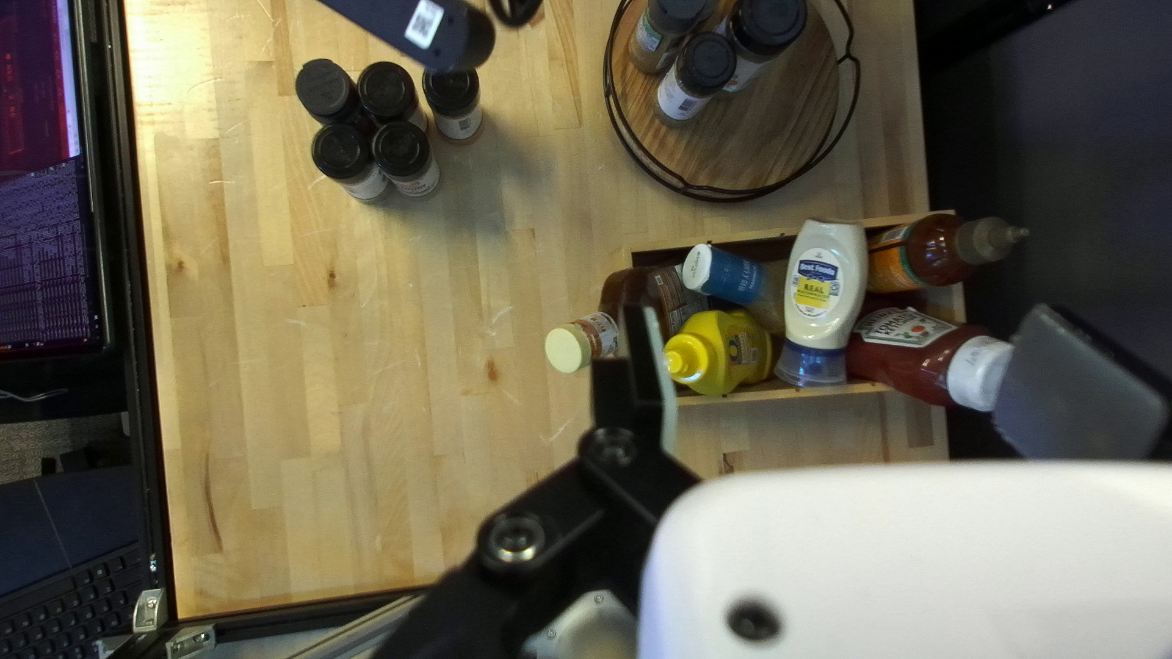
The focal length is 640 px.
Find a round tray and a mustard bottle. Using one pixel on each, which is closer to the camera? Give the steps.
Round tray: pixel (766, 129), depth ≈ 62.0 cm
Mustard bottle: pixel (718, 353), depth ≈ 52.2 cm
Depths: 52.2 < 62.0
Closer to the camera: mustard bottle
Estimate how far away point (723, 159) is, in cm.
61.6
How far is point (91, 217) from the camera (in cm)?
56.8
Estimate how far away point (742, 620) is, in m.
0.07
